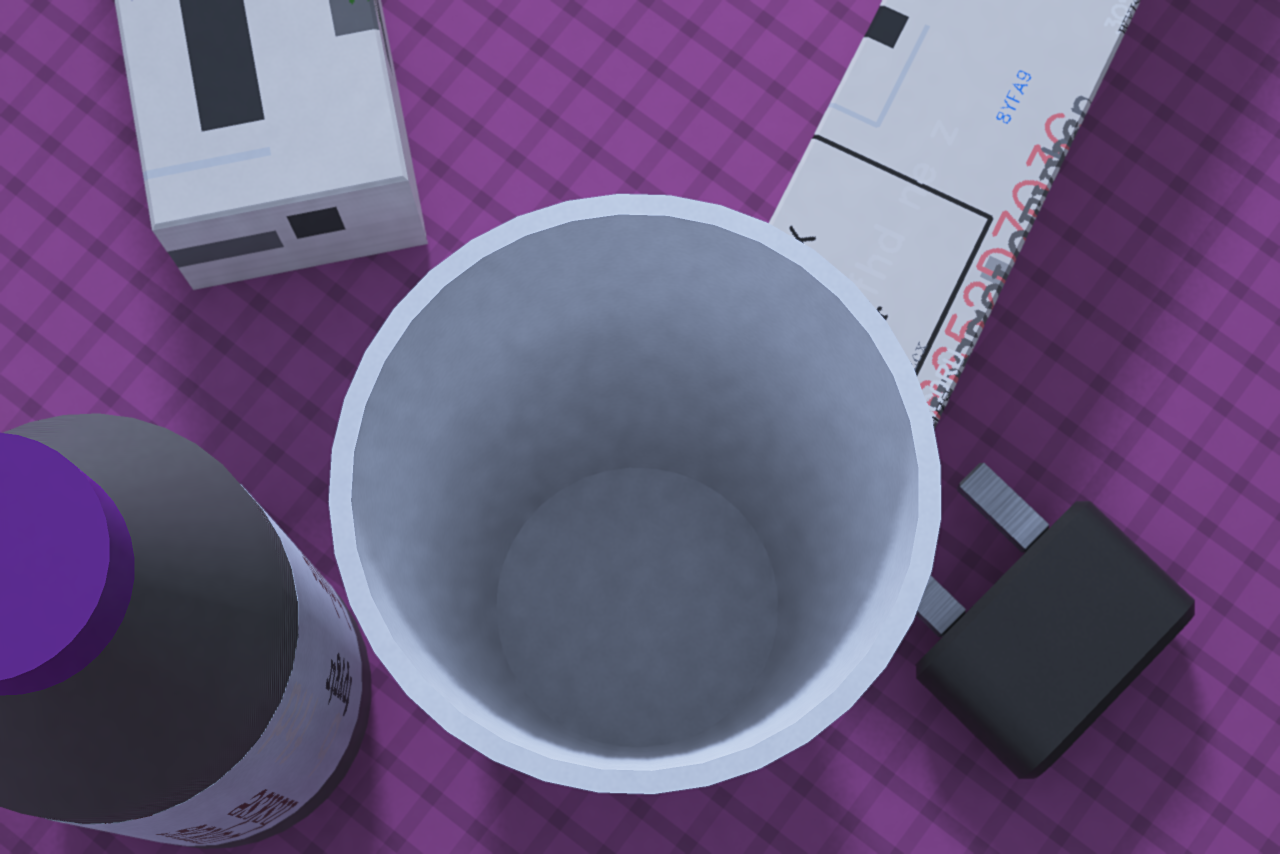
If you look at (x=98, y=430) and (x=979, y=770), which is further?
(x=979, y=770)

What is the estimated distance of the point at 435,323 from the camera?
306 mm

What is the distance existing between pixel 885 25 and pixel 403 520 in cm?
13.6

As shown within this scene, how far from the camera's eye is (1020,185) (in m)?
0.386

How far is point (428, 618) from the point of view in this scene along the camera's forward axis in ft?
1.080

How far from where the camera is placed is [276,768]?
13.25 inches

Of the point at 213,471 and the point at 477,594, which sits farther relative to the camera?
the point at 477,594

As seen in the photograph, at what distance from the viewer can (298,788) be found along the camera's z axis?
0.364 m

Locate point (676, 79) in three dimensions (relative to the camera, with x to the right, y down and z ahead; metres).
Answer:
(0.007, -0.068, 0.428)

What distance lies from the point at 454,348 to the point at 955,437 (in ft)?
0.419

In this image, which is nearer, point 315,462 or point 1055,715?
point 1055,715

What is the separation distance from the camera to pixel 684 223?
304 millimetres

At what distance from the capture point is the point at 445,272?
30.1 centimetres

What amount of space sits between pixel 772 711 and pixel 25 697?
0.113m

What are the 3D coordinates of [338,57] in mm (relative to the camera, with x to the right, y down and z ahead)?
(-54, -66, 389)

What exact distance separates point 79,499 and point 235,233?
14.0cm

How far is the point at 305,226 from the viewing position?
0.396 m
